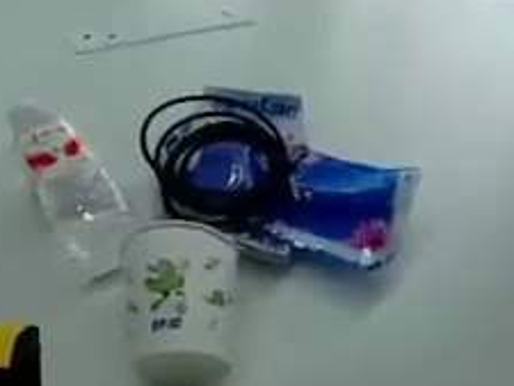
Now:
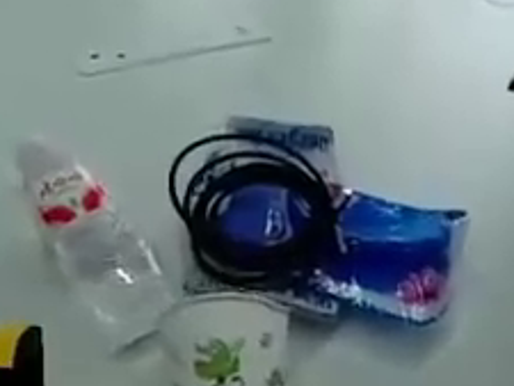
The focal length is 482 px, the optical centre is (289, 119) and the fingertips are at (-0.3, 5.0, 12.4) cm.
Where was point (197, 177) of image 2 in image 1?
[169, 133]
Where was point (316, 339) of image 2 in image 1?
[269, 278]
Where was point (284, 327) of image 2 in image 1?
[232, 259]
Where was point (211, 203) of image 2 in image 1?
[181, 158]
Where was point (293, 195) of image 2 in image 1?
[255, 151]
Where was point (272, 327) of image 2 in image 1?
[218, 254]
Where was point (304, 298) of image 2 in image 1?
[259, 240]
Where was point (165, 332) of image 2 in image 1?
[127, 262]
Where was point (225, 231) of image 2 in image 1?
[192, 183]
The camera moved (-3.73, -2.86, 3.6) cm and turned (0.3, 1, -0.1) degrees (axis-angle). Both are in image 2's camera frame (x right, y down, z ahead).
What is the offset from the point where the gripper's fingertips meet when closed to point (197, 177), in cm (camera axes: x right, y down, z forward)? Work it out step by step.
In image 1: (169, 133)
Lens distortion: small
With the camera's turn undone = (169, 133) rotated by (-0.3, -1, 0.1) degrees = (160, 135)
Disparity in y = 135 − 177 = -42 px
Pixels from centre = 135 − 119 = 16 px
Depth = (focal length × move down − pixels from centre × move ahead) / disparity = (482 × (-2.86) − 16 × 3.6) / (-42) = (-1378.52 − 57.6) / (-42) = -1436.12 / (-42) = 34.2 cm
Right of the camera ≈ -6.7 cm
Down from the camera ≈ 4.2 cm
From the fingertips = (right, down, depth) − fingertips = (-6.7, 4.2, 34.2) − (-0.3, 5.0, 12.4) = (-6.4, -0.8, 21.8) cm
If I closed now, would that point be between the fingertips? no
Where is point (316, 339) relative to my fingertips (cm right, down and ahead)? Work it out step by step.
In image 1: (269, 278)
Lens distortion: too large to triangulate
Estimated depth ≈ 29.4 cm
Right of the camera ≈ 1.7 cm
Down from the camera ≈ 14.5 cm
From the fingertips = (right, down, depth) − fingertips = (1.7, 14.5, 29.4) − (-0.3, 5.0, 12.4) = (2.0, 9.5, 17.0) cm
If I closed now, would that point be between the fingertips? no
